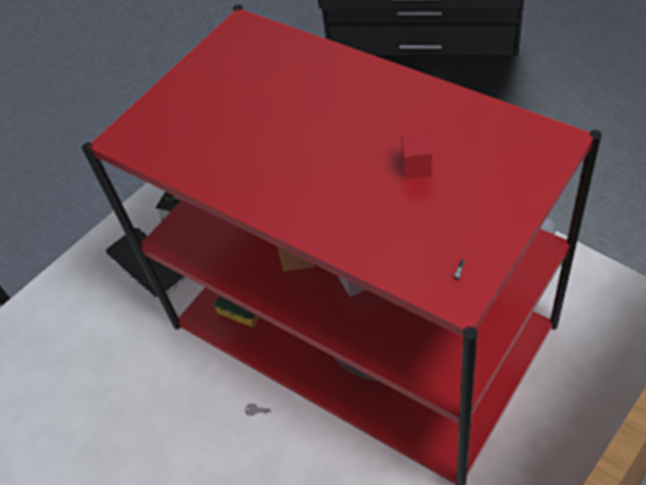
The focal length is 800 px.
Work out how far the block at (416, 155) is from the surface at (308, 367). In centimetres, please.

roughly 44.9 cm

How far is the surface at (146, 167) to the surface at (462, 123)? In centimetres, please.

roughly 35.5 cm

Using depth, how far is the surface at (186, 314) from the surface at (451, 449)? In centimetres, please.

roughly 45.2 cm

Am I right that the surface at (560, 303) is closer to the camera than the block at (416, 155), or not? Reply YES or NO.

NO

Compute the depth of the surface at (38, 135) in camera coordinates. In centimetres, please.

roughly 269.9 cm

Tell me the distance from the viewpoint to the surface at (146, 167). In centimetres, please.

roughly 89.4 cm

